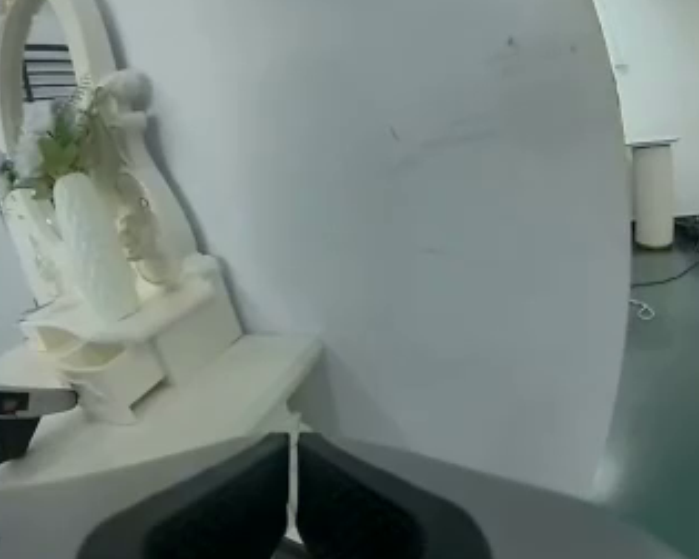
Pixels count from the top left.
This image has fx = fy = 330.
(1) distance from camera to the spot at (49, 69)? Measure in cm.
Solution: Measured from the camera, the spot at (49, 69) is 45.0 centimetres away.
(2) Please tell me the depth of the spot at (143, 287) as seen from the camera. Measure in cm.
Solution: Relative to the camera, the spot at (143, 287) sits at a depth of 45.7 centimetres.
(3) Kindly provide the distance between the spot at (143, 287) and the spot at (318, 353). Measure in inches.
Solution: The 3D distance between the spot at (143, 287) and the spot at (318, 353) comes to 11.6 inches.
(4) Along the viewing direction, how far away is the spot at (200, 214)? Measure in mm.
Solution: The spot at (200, 214) sits 426 millimetres from the camera.
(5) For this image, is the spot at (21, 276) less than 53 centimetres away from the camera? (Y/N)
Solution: N.
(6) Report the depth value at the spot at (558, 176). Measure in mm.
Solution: The camera is separated from the spot at (558, 176) by 250 millimetres.
